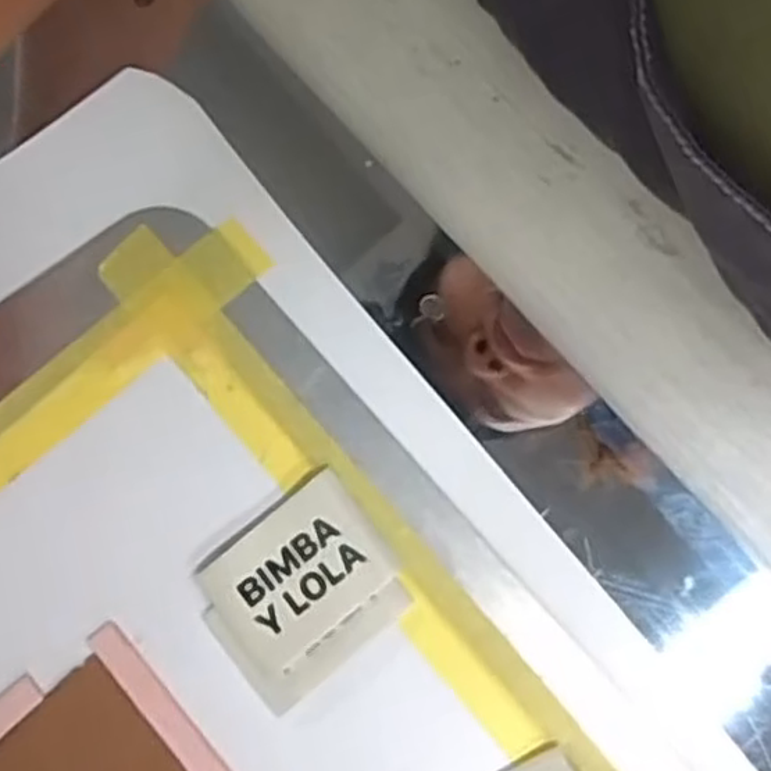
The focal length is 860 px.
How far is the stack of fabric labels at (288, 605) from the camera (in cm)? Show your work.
Edges: (225, 651), (376, 530)
Physical size ≈ 6.4 cm
Apparent size = √((376 - 225)² + (651 - 530)²) = 193 px
Depth = focal length × physical size / apparent size = 860 × 6.4 / 193 = 28.5 cm
